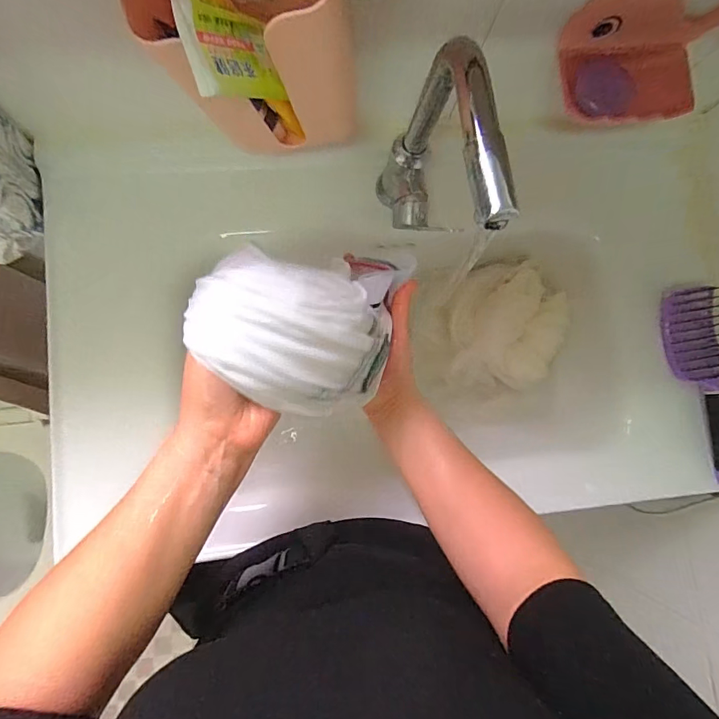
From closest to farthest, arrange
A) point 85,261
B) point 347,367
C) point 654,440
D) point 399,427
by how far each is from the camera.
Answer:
point 347,367
point 399,427
point 85,261
point 654,440

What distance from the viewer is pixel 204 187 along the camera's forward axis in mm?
530

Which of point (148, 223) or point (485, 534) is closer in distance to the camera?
point (485, 534)

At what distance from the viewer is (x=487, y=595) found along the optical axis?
350 millimetres

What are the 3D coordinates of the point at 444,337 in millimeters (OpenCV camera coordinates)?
(119, -31, 613)

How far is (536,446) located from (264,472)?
36.7 centimetres

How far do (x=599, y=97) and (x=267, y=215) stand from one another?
38.7 centimetres

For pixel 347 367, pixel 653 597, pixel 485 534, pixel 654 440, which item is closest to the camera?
pixel 347 367

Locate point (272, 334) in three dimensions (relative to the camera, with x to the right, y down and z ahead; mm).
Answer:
(-56, -16, 280)

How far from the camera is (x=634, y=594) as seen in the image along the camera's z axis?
2.495 feet

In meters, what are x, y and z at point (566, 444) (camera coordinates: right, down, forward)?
(0.277, 0.114, 0.587)

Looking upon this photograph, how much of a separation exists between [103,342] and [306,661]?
0.404 meters

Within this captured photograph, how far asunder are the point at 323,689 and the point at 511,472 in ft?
1.240

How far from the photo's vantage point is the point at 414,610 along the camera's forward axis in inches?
14.05

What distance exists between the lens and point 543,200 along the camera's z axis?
2.160 feet

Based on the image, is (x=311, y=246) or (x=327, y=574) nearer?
(x=327, y=574)

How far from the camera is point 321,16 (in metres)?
0.344

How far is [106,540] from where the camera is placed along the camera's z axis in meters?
0.287

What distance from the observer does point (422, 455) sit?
15.99 inches

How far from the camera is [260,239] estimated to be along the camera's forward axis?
0.573 meters

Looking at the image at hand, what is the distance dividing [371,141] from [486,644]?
51.4 cm

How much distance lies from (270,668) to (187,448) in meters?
0.169

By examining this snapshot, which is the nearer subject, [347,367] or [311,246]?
[347,367]
